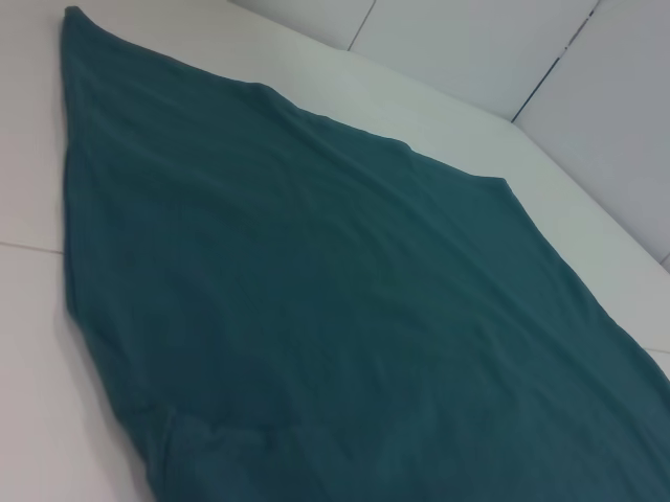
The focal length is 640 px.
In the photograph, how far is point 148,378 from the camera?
281 millimetres

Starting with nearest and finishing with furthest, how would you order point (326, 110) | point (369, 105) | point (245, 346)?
1. point (245, 346)
2. point (326, 110)
3. point (369, 105)

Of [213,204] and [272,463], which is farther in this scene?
[213,204]

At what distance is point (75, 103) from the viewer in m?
0.434

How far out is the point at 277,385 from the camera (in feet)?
1.056

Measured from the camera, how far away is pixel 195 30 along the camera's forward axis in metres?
0.693

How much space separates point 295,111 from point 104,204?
1.001 feet

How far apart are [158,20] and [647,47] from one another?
29.29 inches

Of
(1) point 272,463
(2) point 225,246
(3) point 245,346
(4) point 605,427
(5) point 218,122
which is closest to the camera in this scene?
(1) point 272,463

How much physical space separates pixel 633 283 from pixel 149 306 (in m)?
0.652

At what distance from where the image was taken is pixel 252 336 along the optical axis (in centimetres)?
34.2

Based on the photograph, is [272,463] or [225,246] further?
[225,246]

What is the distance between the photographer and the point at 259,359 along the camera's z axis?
33.0 centimetres

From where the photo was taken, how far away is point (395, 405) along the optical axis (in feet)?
1.173

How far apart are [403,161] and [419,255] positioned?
0.607 ft

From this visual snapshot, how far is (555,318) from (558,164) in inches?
23.56

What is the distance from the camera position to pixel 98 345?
284mm

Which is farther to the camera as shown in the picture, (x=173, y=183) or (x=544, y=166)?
(x=544, y=166)

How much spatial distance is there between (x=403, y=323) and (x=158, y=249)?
6.71 inches

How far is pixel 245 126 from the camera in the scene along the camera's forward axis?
1.807ft

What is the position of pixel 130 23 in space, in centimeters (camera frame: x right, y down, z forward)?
(-18.9, -22.2, 61.5)

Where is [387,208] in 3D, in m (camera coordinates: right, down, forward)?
(0.053, -0.042, 0.571)

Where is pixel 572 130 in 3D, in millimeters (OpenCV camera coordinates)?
(409, -210, 1080)
